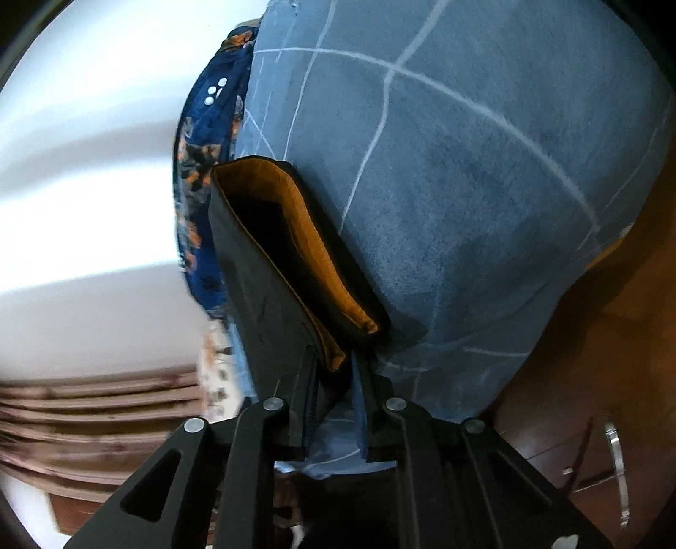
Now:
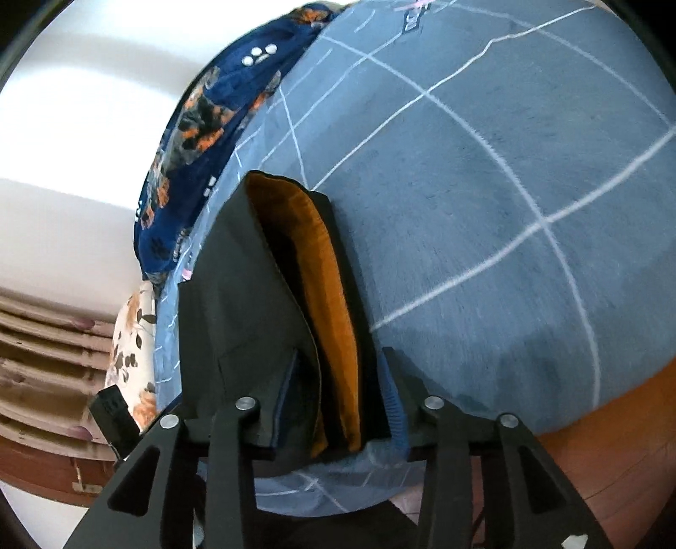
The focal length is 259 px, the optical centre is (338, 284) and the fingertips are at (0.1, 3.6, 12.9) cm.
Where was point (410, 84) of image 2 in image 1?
[307, 50]
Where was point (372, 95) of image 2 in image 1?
[291, 73]
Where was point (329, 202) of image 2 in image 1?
[291, 164]
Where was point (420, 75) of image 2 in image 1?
[310, 40]
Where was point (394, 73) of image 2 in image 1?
[297, 49]
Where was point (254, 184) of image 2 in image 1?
[222, 176]
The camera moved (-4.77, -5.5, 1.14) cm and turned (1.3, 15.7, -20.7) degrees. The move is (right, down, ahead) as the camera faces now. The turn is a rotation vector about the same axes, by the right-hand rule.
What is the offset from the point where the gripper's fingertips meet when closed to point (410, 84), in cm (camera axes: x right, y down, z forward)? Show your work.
In image 1: (307, 50)
Lens distortion: large, but it mostly cancels out here
Without the rotation = (307, 50) rotated by (-1.3, -15.7, 20.7) degrees = (321, 46)
Disparity in x = 321 - 410 = -89 px
Pixels from centre = 321 - 338 = -17 px
Depth = (focal length × move right - pixels from centre × move ahead) / disparity = (259 × (-4.77) - (-17) × 1.14) / (-89) = (-1235.43 - (-19.38)) / (-89) = -1216.05 / (-89) = 13.7 cm
Right of the camera ≈ 5.1 cm
Down from the camera ≈ -14.1 cm
Offset = (right, down, depth) - fingertips = (5.1, -14.1, 13.7) - (0.1, 3.6, 12.9) = (5.0, -17.7, 0.8) cm
Between the fingers? no
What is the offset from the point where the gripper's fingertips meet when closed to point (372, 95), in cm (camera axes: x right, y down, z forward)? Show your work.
In image 1: (291, 73)
Lens distortion: large, but it mostly cancels out here
Without the rotation = (291, 73) rotated by (-1.3, -15.7, 20.7) degrees = (298, 57)
Disparity in x = 298 - 372 = -74 px
Pixels from centre = 298 - 338 = -40 px
Depth = (focal length × move right - pixels from centre × move ahead) / disparity = (259 × (-4.77) - (-40) × 1.14) / (-74) = (-1235.43 - (-45.6)) / (-74) = -1189.83 / (-74) = 16.1 cm
Right of the camera ≈ 2.6 cm
Down from the camera ≈ -14.7 cm
Offset = (right, down, depth) - fingertips = (2.6, -14.7, 16.1) - (0.1, 3.6, 12.9) = (2.5, -18.3, 3.2) cm
Between the fingers? no
